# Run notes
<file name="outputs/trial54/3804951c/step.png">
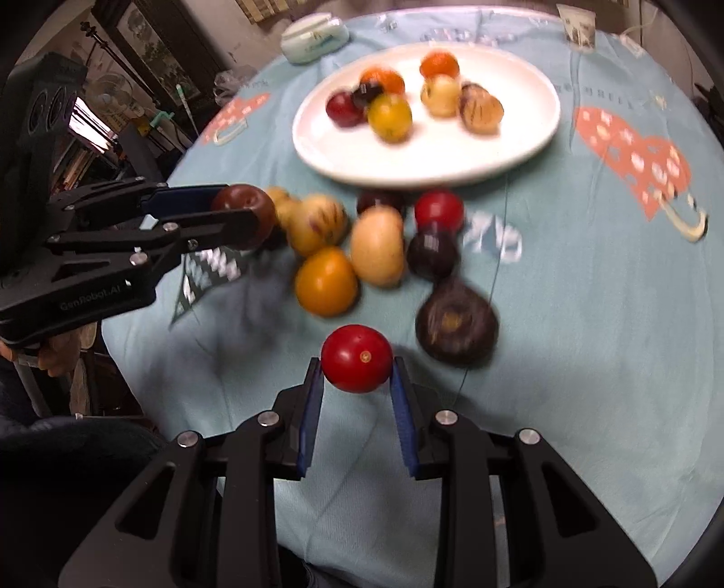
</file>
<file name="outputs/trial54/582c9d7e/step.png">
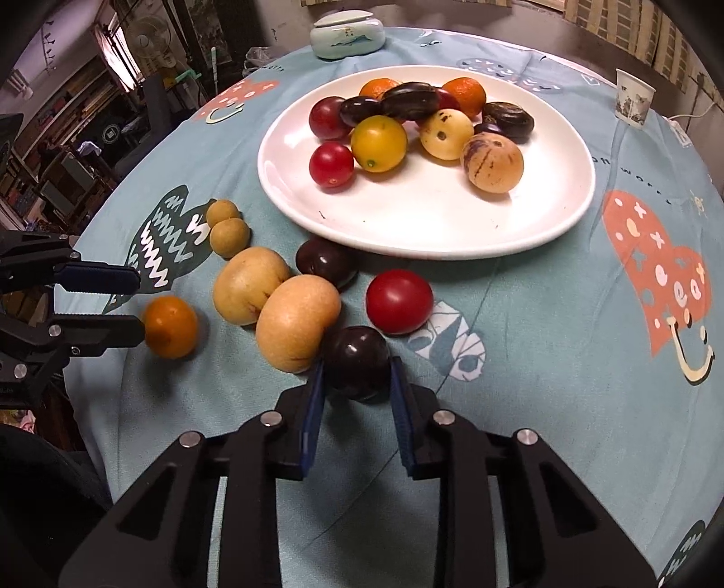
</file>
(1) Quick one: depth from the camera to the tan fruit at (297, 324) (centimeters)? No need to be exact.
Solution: Approx. 11 cm
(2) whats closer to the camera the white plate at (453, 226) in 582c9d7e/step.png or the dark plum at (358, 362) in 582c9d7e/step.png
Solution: The dark plum
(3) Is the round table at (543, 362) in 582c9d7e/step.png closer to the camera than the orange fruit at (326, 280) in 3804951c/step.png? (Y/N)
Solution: Y
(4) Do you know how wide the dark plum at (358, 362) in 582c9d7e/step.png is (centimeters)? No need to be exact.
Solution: Approx. 3 cm
